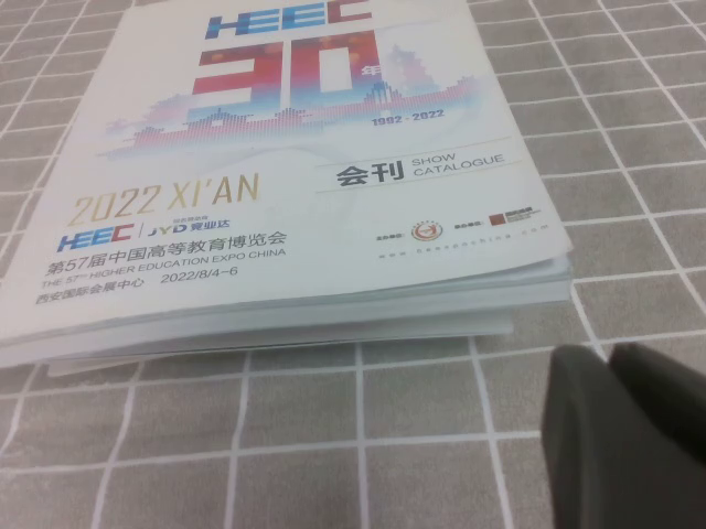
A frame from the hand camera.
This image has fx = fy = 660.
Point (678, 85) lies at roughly 40.8 cm from the camera.
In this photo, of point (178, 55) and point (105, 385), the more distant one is point (178, 55).
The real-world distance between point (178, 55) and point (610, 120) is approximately 25.1 cm.
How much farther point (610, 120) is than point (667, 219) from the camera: 6.7 cm.
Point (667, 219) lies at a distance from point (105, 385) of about 27.0 cm.
